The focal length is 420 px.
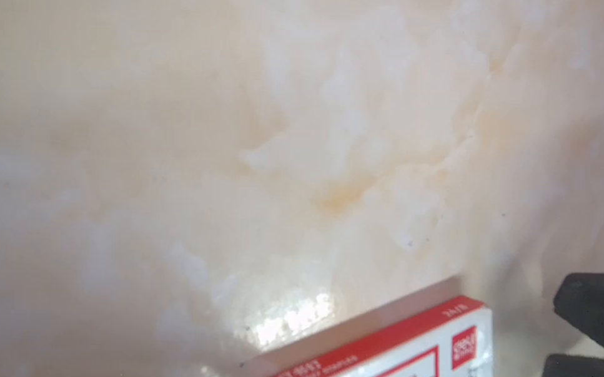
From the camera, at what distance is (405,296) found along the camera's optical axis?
4.50 inches

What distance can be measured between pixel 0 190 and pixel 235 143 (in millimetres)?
40

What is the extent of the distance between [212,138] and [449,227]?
73mm

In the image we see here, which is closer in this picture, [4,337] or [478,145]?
[4,337]

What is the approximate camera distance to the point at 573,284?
135 mm

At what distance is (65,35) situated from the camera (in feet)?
0.238

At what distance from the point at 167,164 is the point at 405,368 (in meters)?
0.072

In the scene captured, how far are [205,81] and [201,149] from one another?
0.040 ft

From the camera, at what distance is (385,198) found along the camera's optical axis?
0.108 m

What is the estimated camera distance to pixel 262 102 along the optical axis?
0.090 metres

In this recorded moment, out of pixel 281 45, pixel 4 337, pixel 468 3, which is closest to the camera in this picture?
pixel 4 337

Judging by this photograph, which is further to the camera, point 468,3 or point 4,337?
point 468,3

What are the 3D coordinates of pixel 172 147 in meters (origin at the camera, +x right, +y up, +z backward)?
(-0.025, 0.007, -0.082)

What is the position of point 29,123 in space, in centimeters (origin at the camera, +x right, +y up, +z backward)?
(-4.4, 1.0, -7.1)

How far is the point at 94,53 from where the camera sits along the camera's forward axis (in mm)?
75

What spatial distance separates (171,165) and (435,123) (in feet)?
0.231

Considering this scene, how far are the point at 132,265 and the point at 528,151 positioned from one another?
4.85 inches

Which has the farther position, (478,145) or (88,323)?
(478,145)

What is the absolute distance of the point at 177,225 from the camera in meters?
0.083

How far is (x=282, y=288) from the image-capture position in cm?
9.5

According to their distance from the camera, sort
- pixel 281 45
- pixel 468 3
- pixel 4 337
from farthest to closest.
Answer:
pixel 468 3 > pixel 281 45 > pixel 4 337

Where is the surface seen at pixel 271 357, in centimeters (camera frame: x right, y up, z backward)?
(-0.7, -3.7, -9.5)

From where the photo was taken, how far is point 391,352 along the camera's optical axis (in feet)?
0.326
